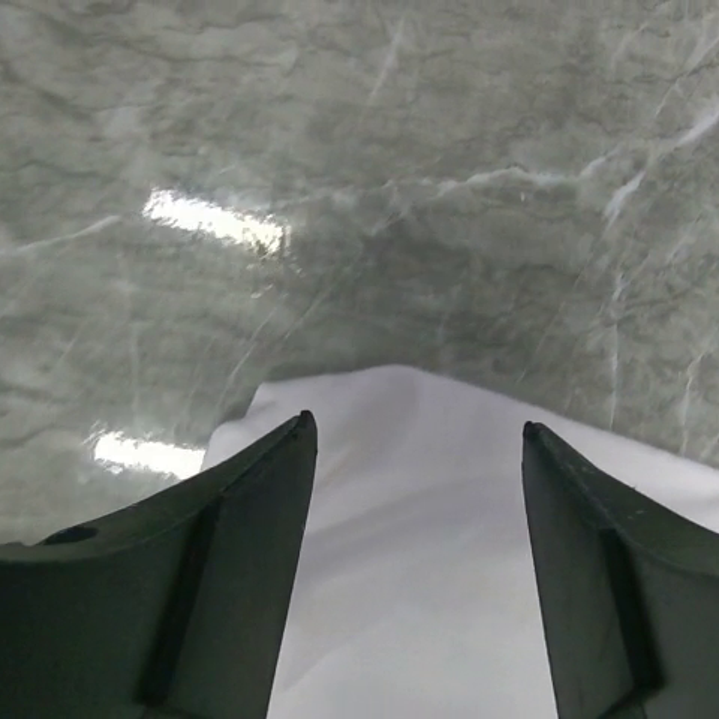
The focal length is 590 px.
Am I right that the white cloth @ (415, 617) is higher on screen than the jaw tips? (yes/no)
no
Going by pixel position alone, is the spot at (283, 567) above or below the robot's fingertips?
below
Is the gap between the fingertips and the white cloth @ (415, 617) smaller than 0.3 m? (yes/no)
yes
